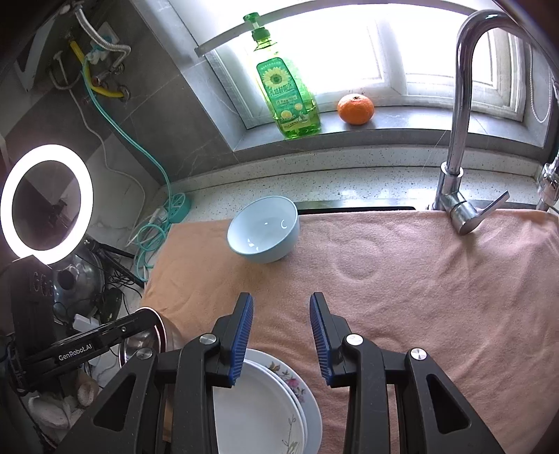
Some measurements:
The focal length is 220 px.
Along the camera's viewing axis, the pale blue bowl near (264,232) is 338 millimetres out.
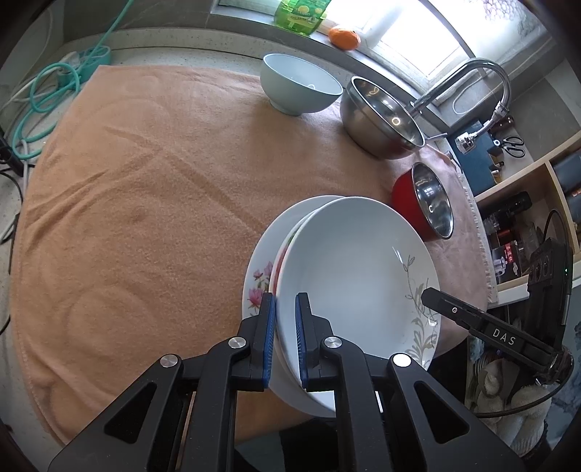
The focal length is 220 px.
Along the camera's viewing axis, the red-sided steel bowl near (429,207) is 291 millimetres out.
